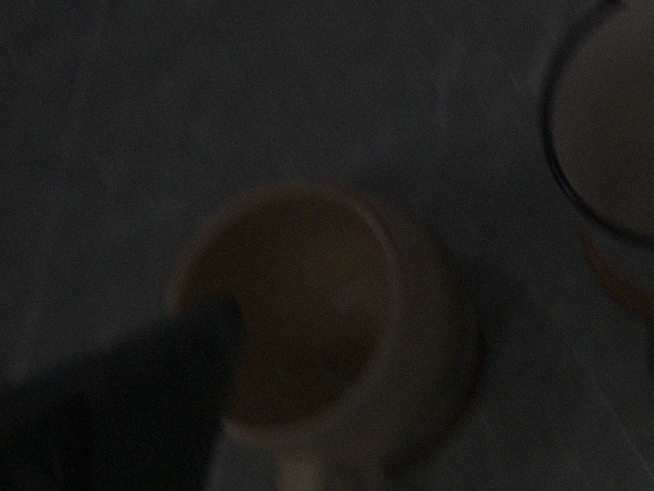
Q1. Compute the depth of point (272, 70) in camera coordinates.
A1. roughly 39.6 cm

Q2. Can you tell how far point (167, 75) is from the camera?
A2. roughly 43.0 cm

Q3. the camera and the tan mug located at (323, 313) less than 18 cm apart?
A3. no

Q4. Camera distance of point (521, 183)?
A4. roughly 31.2 cm

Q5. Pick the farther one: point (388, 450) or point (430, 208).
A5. point (430, 208)

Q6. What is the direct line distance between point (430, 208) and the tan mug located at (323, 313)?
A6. roughly 6.9 cm

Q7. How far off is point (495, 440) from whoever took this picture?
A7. roughly 28.7 cm

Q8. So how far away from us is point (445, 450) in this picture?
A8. roughly 29.5 cm

